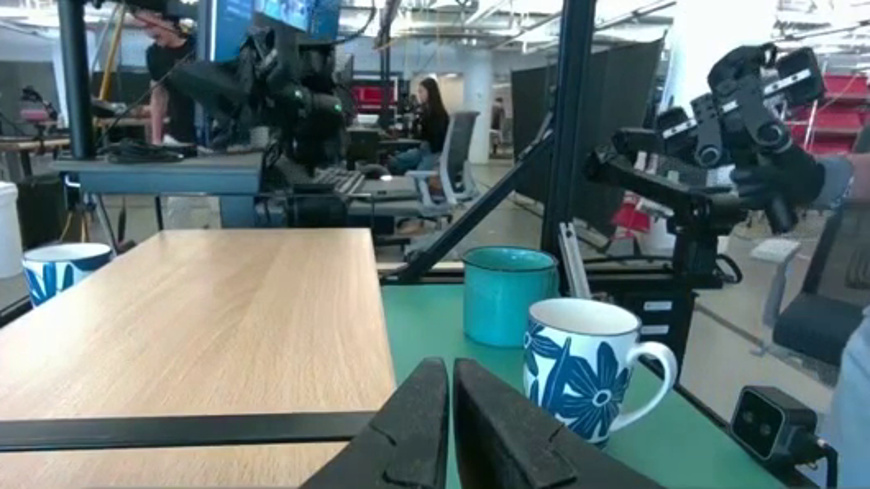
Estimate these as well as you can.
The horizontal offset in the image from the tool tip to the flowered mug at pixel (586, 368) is 121 mm to the right.
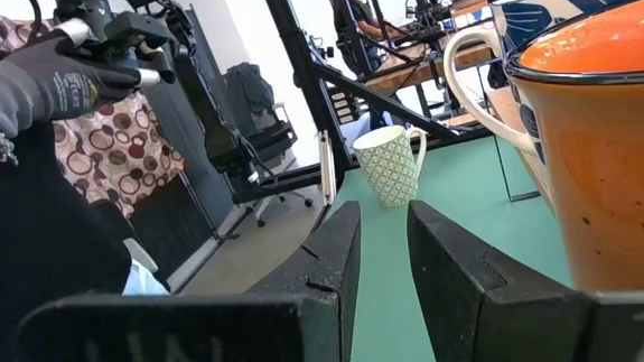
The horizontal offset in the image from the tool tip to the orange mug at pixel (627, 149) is 42 mm to the right.
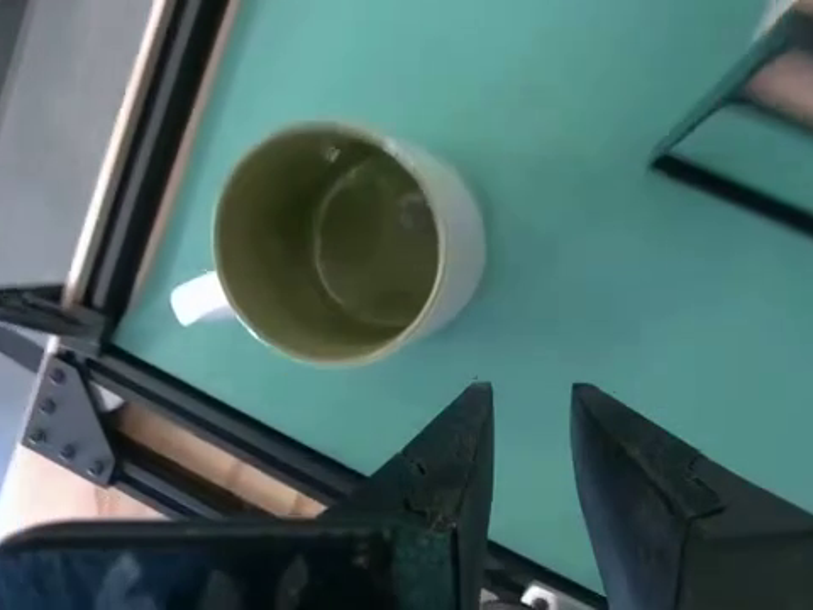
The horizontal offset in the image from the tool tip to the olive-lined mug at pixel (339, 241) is 85 mm to the left.
